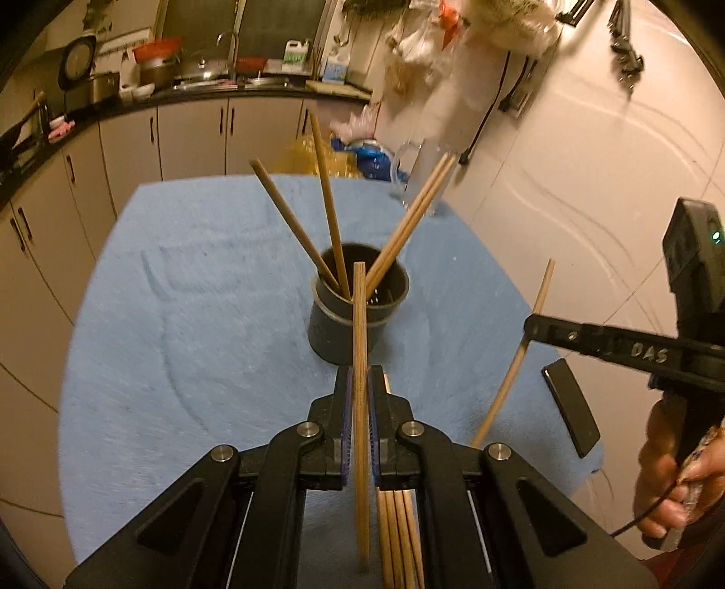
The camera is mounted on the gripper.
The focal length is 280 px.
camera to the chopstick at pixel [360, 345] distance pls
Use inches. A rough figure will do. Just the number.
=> 5
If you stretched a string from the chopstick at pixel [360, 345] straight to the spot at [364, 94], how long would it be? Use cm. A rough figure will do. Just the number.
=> 148
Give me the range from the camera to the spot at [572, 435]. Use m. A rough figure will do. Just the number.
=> 0.28
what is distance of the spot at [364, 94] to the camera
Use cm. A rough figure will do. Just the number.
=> 114
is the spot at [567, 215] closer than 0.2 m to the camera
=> No.
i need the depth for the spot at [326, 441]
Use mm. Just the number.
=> 73
